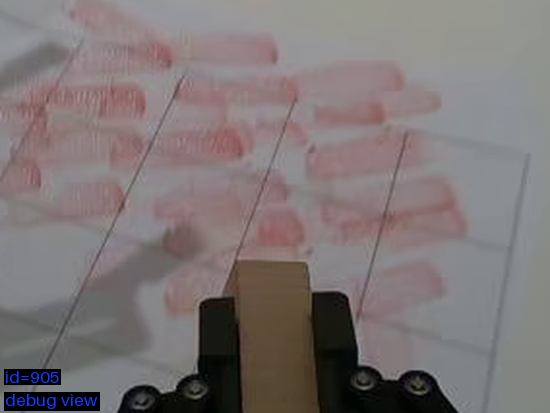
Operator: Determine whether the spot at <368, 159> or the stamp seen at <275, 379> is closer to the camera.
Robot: The stamp seen at <275, 379>
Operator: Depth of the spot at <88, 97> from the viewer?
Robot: 10.7 in
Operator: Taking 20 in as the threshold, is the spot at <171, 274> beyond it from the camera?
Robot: No
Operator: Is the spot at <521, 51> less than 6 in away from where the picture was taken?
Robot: No
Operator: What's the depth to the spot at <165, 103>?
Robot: 10.7 in
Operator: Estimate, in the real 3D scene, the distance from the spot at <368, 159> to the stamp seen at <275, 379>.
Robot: 4.8 in
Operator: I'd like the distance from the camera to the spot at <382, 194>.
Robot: 10.2 in
